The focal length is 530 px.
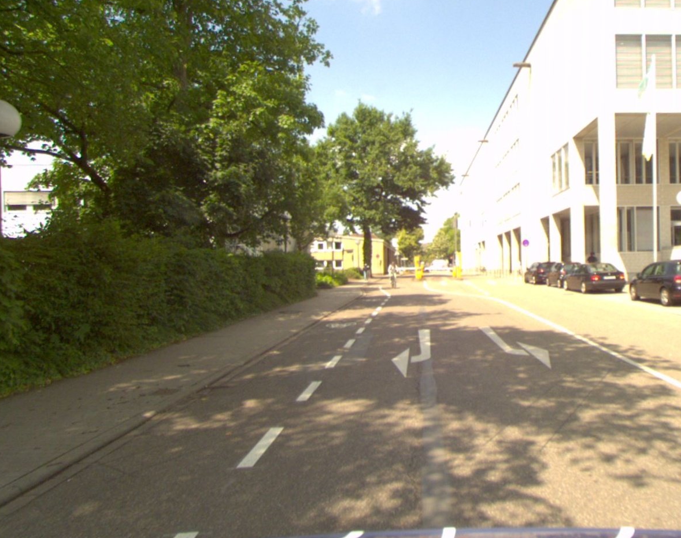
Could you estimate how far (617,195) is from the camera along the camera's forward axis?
97.2 ft

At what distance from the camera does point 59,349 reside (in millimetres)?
8647

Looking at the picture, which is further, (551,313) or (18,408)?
(551,313)

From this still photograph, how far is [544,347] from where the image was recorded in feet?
30.4

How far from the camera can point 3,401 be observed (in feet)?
24.8

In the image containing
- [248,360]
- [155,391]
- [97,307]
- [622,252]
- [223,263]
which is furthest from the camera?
[622,252]

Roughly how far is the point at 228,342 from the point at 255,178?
19.8 feet

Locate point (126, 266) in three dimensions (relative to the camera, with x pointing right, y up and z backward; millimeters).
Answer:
(-3332, 44, -9575)

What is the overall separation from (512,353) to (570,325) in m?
4.19

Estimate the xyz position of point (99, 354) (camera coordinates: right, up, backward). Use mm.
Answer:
(-3660, -1357, -9431)

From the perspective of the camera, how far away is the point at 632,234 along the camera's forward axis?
97.9ft

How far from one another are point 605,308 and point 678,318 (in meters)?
3.28

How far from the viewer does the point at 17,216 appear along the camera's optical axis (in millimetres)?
36814

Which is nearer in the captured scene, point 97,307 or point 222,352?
point 97,307

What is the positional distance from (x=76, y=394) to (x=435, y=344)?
5914mm

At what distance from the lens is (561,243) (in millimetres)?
35423

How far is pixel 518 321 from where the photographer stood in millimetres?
13380

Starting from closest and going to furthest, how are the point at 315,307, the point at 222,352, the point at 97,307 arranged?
the point at 97,307 < the point at 222,352 < the point at 315,307

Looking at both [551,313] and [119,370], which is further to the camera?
[551,313]

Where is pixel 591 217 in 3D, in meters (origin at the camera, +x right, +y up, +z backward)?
(18.46, 3.79, -35.49)

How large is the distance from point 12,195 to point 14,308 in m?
34.1

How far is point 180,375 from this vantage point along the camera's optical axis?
890cm

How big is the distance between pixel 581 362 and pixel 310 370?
14.5ft
